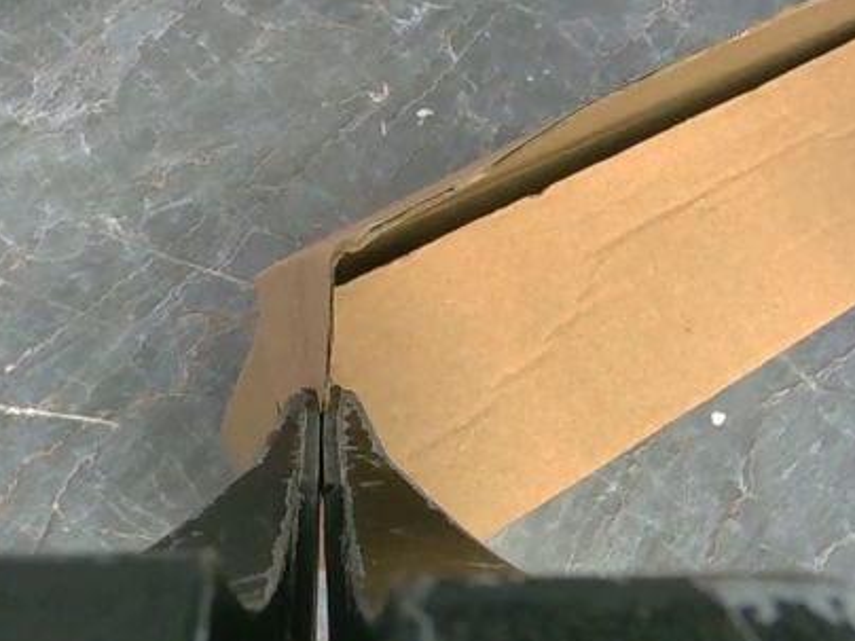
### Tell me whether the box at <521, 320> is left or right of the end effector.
right

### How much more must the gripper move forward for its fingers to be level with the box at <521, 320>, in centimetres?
2.8 centimetres

